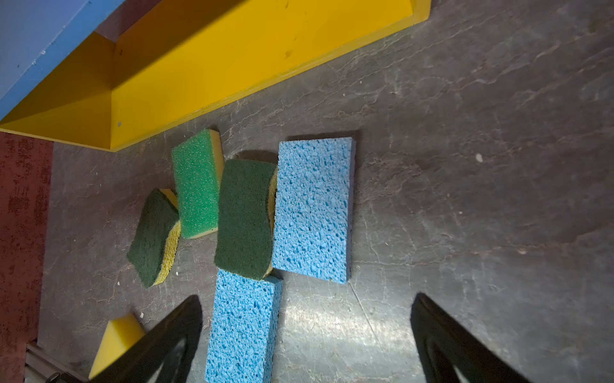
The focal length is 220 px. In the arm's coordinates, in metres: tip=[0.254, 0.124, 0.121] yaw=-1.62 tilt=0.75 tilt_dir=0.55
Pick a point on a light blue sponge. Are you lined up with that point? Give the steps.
Light blue sponge: at (312, 233)
Spot straight below the gripper: (359, 262)
Gap right in the picture ≈ -0.037 m
Gap up in the picture ≈ 0.023 m
Picture right, in the arm's axes = (cos(yaw), sin(yaw)) = (cos(-1.62), sin(-1.62)) = (-0.049, -0.999)
Picture up, in the arm's axes = (-sin(yaw), cos(yaw)) = (0.999, -0.049)
Move = gap right × picture right + gap up × picture up = -0.037 × (-0.049, -0.999) + 0.023 × (0.999, -0.049) = (0.025, 0.036) m
New position = tip + move = (0.254, 0.124) + (0.025, 0.036) = (0.279, 0.160) m
Distance to move = √(0.025² + 0.036²) = 0.044 m
Lined up (within 0.02 m)? 0.044 ≥ 0.02, so no
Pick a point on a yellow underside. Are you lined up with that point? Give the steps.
Yellow underside: at (201, 53)
Spot straight below the gripper: (359, 262)
Gap right in the picture ≈ -0.196 m
Gap up in the picture ≈ 0.243 m
Picture right, in the arm's axes = (cos(yaw), sin(yaw)) = (cos(-1.62), sin(-1.62)) = (-0.049, -0.999)
Picture up, in the arm's axes = (-sin(yaw), cos(yaw)) = (0.999, -0.049)
Move = gap right × picture right + gap up × picture up = -0.196 × (-0.049, -0.999) + 0.243 × (0.999, -0.049) = (0.252, 0.184) m
New position = tip + move = (0.254, 0.124) + (0.252, 0.184) = (0.506, 0.308) m
Distance to move = √(0.252² + 0.184²) = 0.312 m
Lined up (within 0.02 m)? 0.312 ≥ 0.02, so no
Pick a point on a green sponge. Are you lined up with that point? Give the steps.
Green sponge: at (244, 251)
Spot straight below the gripper: (359, 262)
Gap right in the picture ≈ -0.108 m
Gap up in the picture ≈ 0.005 m
Picture right, in the arm's axes = (cos(yaw), sin(yaw)) = (cos(-1.62), sin(-1.62)) = (-0.049, -0.999)
Picture up, in the arm's axes = (-sin(yaw), cos(yaw)) = (0.999, -0.049)
Move = gap right × picture right + gap up × picture up = -0.108 × (-0.049, -0.999) + 0.005 × (0.999, -0.049) = (0.010, 0.108) m
New position = tip + move = (0.254, 0.124) + (0.010, 0.108) = (0.264, 0.232) m
Distance to move = √(0.010² + 0.108²) = 0.108 m
Lined up (within 0.02 m)? 0.108 ≥ 0.02, so no
